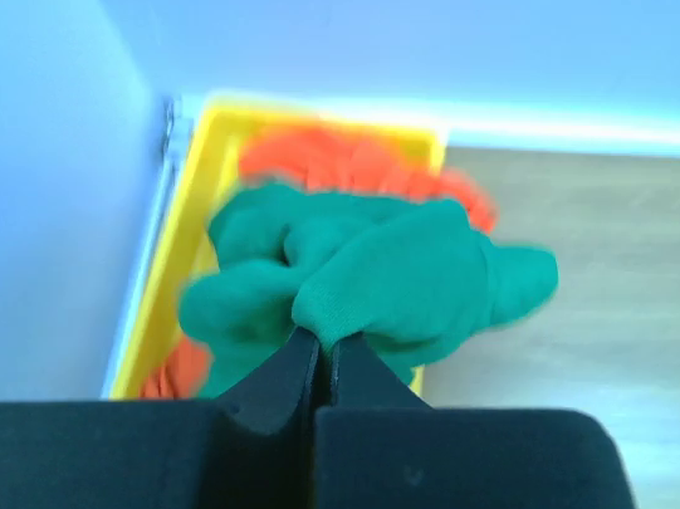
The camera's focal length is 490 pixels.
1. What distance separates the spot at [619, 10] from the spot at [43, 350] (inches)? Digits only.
23.1
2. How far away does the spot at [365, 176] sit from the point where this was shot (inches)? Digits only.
20.0
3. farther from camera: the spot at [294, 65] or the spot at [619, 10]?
spot at [294, 65]
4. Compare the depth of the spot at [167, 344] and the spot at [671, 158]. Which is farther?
spot at [671, 158]
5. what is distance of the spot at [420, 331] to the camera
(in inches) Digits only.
6.0
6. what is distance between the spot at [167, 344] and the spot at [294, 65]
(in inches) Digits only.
12.4
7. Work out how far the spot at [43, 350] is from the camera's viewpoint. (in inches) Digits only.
16.7
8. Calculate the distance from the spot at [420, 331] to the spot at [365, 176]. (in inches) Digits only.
14.6
